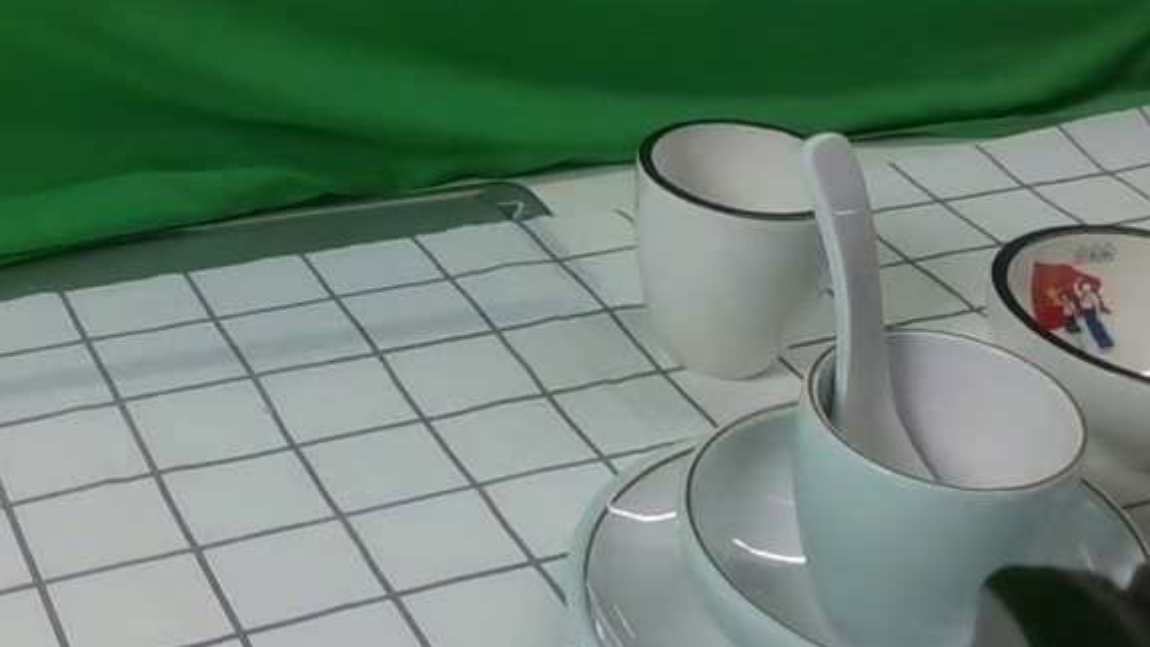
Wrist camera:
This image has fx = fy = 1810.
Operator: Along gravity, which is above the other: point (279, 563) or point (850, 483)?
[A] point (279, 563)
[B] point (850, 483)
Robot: B
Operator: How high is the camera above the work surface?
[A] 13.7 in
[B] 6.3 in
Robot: A
